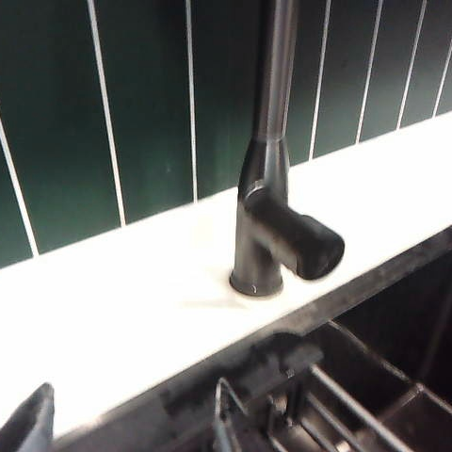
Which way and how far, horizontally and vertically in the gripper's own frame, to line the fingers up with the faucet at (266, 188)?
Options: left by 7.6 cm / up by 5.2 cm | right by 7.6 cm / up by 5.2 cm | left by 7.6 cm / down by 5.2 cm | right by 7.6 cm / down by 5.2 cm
right by 7.6 cm / down by 5.2 cm

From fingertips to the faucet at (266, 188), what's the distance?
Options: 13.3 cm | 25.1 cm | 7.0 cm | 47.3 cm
25.1 cm

